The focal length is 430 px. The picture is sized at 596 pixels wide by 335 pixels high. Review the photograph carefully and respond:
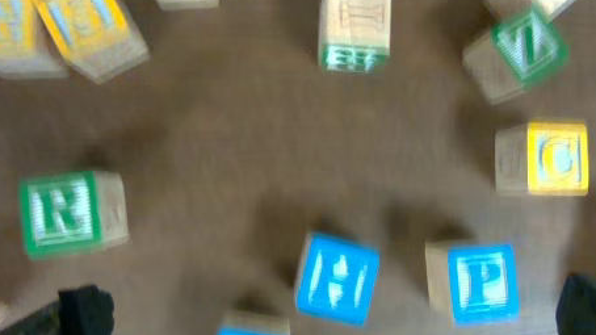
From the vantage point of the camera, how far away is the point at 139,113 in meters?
0.214

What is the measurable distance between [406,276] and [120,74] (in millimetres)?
175

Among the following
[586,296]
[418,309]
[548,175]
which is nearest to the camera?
[586,296]

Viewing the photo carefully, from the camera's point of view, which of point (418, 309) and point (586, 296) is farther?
point (418, 309)

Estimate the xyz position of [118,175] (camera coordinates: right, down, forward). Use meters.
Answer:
(-0.086, 0.004, 0.211)

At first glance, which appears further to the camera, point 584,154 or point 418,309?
point 418,309

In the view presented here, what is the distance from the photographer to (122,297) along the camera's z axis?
0.681 feet

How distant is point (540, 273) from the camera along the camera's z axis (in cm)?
21.4

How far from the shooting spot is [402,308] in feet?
0.692

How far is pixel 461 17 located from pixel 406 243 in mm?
124

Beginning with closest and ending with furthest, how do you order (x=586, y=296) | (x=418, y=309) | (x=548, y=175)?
(x=586, y=296), (x=548, y=175), (x=418, y=309)

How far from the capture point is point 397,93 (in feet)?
0.718

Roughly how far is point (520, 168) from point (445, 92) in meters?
0.055

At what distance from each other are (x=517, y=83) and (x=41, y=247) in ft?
0.722

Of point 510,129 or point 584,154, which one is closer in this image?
point 584,154

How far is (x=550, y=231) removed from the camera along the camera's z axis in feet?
0.709

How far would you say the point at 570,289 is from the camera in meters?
0.086

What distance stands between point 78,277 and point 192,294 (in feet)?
0.177

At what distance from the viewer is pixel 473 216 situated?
0.707 feet

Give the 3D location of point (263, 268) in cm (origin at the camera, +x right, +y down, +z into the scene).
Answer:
(-1.7, 4.9, 21.0)

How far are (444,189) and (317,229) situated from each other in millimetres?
69

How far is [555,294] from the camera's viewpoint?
214 mm

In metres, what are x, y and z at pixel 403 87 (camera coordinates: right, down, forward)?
(0.055, -0.042, 0.219)
